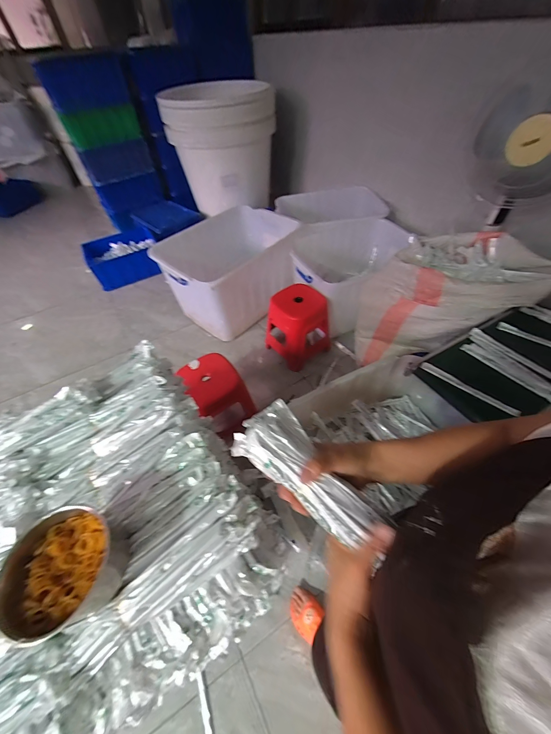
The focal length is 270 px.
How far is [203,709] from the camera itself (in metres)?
0.792

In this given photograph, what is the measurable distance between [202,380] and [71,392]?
62.6 centimetres

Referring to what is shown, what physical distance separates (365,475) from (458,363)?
790mm

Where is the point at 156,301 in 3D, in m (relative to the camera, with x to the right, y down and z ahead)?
(-0.874, -0.481, 2.012)

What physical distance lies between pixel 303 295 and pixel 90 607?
1294 mm

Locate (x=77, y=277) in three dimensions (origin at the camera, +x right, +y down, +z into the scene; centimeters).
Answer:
(-154.3, -69.4, 212.9)

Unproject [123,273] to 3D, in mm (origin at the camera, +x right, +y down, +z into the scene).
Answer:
(-1110, -683, 1995)

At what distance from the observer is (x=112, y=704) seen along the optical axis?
354mm

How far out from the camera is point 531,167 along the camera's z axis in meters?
0.927

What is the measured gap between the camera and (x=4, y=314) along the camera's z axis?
6.205 ft

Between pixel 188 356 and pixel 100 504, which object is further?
pixel 188 356

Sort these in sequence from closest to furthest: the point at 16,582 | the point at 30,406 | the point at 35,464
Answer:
the point at 16,582 < the point at 35,464 < the point at 30,406

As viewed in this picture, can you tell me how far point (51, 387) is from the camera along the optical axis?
5.013 ft

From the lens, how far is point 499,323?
101.6cm

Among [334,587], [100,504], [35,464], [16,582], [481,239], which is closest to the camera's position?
[334,587]

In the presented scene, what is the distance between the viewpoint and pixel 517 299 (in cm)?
87.4

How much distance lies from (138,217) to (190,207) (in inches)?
16.77

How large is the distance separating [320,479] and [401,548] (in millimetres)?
95

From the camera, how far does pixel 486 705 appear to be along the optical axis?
0.465ft

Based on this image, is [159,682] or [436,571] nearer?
[436,571]

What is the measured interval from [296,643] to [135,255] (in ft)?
7.421

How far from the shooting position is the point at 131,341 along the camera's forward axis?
67.40 inches

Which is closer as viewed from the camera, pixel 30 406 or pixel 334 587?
pixel 334 587
